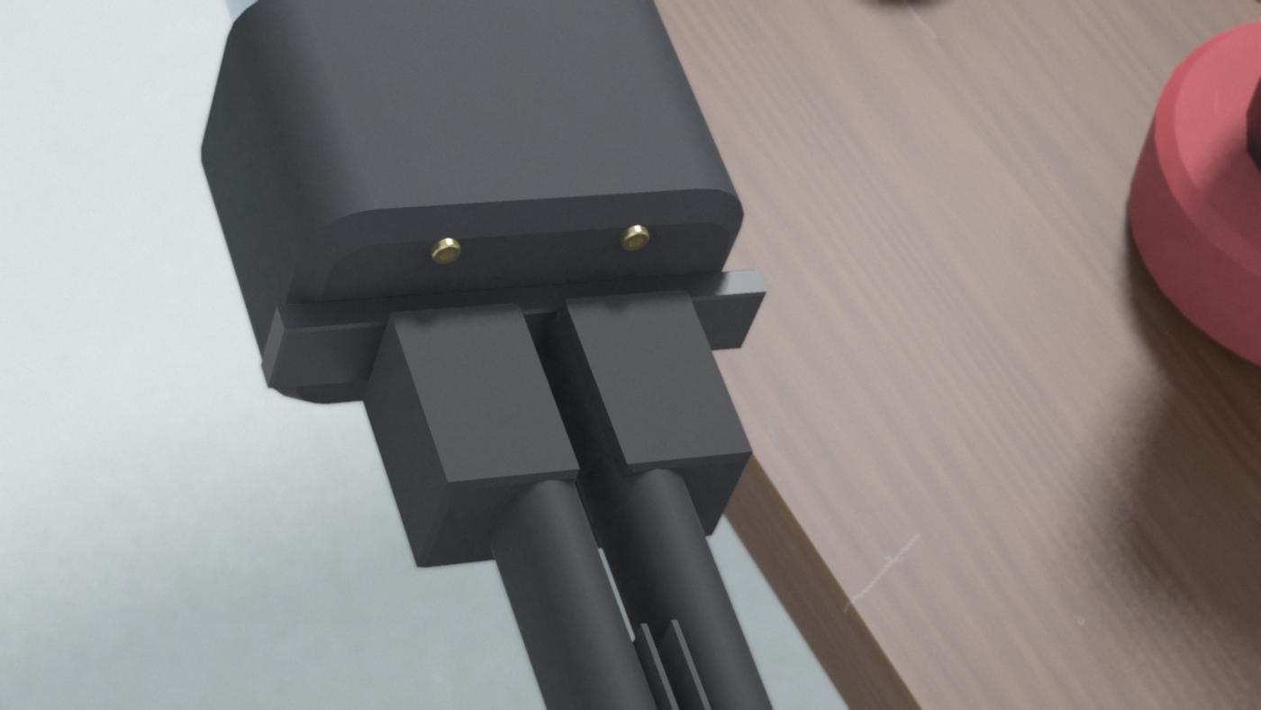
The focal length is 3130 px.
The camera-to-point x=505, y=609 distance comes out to 1.846 meters.
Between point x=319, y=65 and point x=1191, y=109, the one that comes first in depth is point x=319, y=65.
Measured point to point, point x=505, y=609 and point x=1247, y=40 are 1.094 meters apart.
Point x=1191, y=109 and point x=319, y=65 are 0.322 meters apart.
